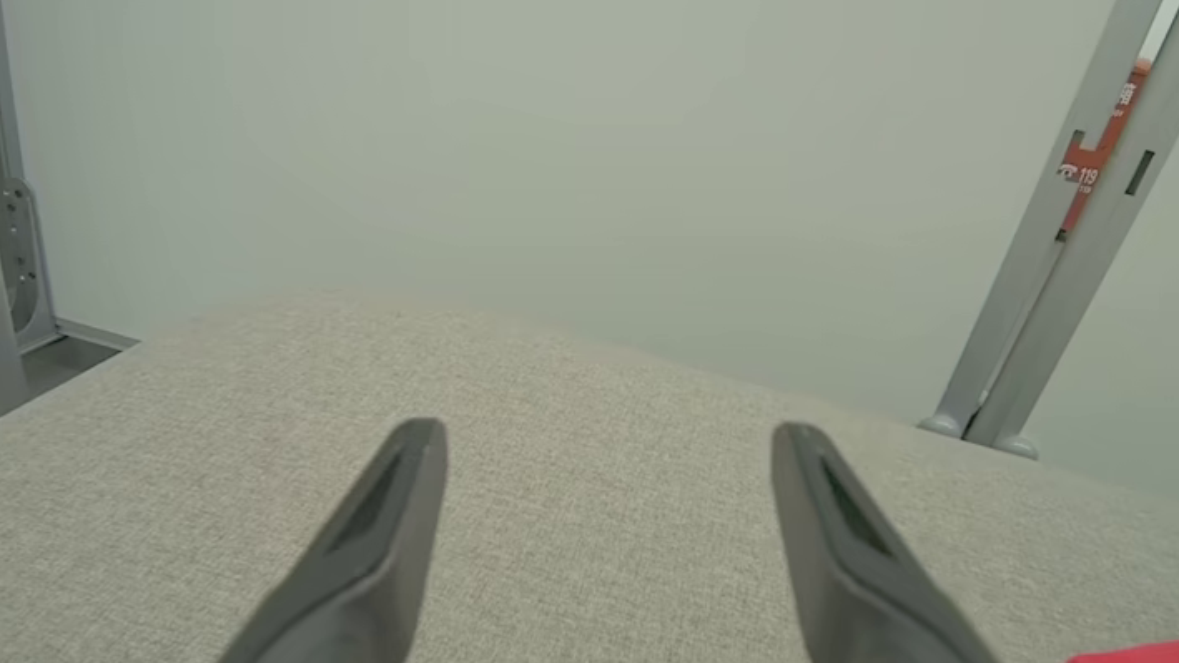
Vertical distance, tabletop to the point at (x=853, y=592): 6 inches.
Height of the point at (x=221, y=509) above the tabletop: 0 inches.
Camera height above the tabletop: 8 inches.
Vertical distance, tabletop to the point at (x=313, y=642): 6 inches.
